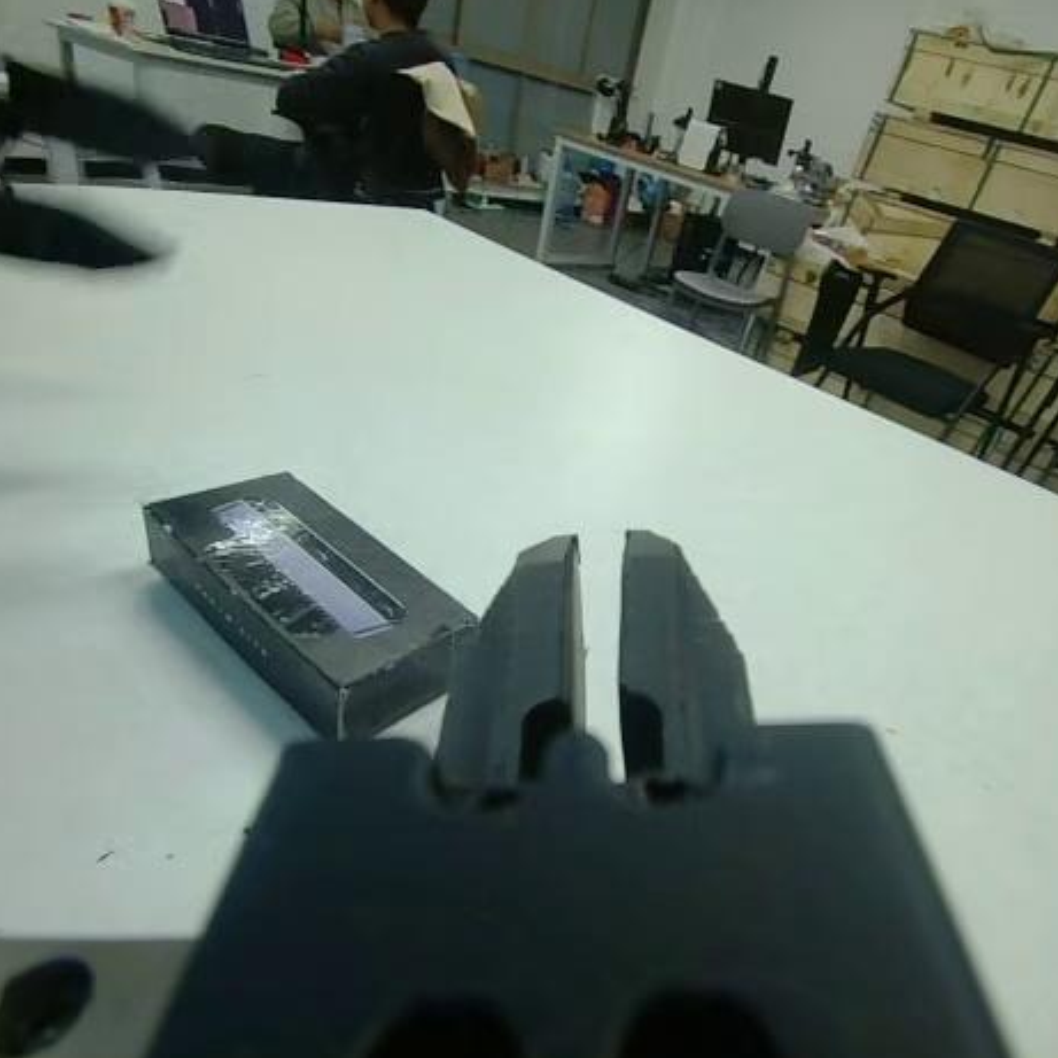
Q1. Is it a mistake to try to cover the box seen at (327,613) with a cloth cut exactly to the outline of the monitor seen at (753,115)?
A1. no

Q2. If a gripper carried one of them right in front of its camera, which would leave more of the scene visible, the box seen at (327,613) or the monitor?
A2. the box

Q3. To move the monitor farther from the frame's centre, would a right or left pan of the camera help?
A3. left

